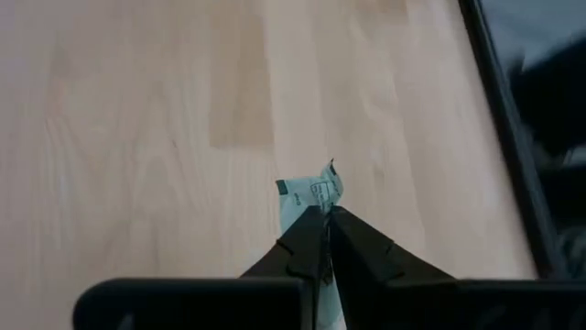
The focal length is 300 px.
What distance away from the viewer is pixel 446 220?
11.72 inches

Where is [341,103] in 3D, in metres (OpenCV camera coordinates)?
(0.044, -0.059, 0.276)

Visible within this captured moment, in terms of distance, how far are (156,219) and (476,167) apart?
343 millimetres

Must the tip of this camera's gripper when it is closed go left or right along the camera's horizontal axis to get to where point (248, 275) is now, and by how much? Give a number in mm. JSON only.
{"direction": "left", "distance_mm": 20}

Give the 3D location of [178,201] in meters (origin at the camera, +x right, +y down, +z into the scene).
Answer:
(-0.074, 0.022, 0.188)

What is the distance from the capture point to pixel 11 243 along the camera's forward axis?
0.15 metres

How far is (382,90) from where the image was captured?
30.7cm

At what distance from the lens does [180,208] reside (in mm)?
187

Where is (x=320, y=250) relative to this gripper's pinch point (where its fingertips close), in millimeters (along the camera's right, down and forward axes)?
(-4, 3, -32)

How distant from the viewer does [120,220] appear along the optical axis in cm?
17.1

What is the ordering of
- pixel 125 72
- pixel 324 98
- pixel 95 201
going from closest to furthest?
pixel 95 201
pixel 125 72
pixel 324 98

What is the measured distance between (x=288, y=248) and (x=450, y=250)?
0.902 feet

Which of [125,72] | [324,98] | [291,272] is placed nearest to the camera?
[291,272]

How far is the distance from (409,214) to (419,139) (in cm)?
8.5

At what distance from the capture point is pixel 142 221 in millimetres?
176

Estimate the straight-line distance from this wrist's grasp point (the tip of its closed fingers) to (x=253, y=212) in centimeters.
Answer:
10.8

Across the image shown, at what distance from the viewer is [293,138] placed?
0.790 feet

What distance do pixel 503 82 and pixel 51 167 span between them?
1.620 feet

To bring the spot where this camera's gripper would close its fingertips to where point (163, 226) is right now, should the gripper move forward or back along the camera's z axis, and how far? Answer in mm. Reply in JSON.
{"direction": "forward", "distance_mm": 71}

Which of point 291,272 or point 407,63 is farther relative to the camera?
point 407,63

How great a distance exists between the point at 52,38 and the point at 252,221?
16.9 centimetres

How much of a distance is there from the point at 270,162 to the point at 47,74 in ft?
0.48

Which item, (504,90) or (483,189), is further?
(504,90)

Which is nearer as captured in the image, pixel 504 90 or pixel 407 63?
pixel 407 63

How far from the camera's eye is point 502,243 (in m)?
0.33

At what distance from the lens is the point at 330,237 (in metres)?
0.10

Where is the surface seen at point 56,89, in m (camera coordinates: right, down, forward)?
(-0.141, -0.046, 0.173)
